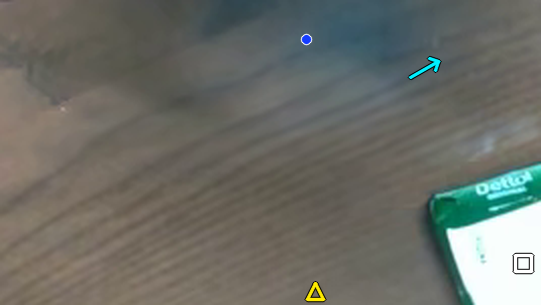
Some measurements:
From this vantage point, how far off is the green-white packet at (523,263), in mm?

232 mm.

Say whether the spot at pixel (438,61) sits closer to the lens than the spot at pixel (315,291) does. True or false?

True.

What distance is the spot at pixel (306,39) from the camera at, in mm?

215 mm.

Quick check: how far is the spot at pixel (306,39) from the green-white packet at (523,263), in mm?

114 mm.

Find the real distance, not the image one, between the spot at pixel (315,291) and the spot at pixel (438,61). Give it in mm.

111 mm.

